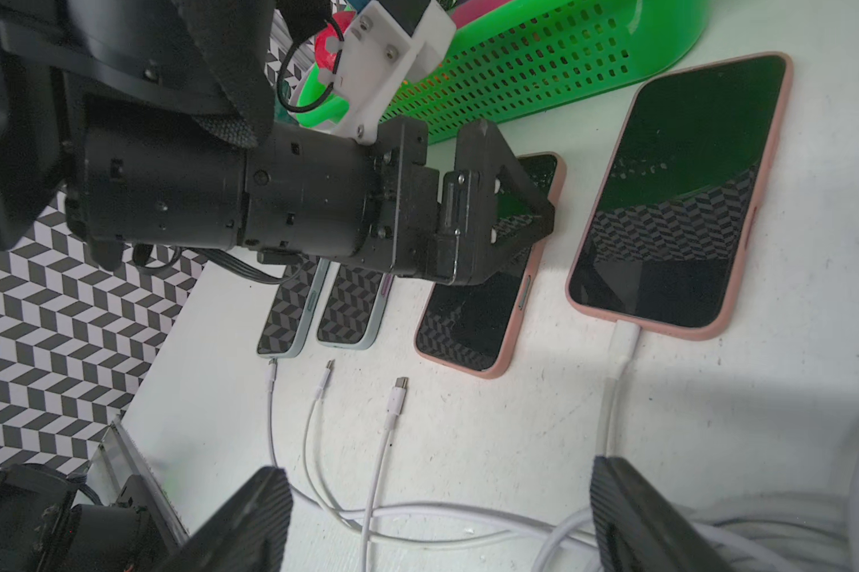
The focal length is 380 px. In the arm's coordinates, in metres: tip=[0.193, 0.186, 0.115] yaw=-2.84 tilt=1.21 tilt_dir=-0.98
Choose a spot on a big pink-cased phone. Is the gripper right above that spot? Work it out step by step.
Big pink-cased phone: pixel (679, 196)
Going straight down, the gripper lands at: (563, 513)
Offset right in the image ≈ 0.089 m
Offset up in the image ≈ 0.120 m
Image right, in the arm's axes = (cos(yaw), sin(yaw)) = (cos(-2.84), sin(-2.84)) = (-0.955, -0.297)
Image up, in the arm's axes = (-sin(yaw), cos(yaw)) = (0.297, -0.955)
Move = offset right · image right + offset up · image up = 0.089 · (-0.955, -0.297) + 0.120 · (0.297, -0.955) = (-0.049, -0.141) m
New position = tip + move = (0.193, 0.186) + (-0.049, -0.141) = (0.144, 0.045) m
Length of the move = √((-0.049)² + (-0.141)²) = 0.149 m
Lined up (within 0.02 m)? 0.149 ≥ 0.02, so no
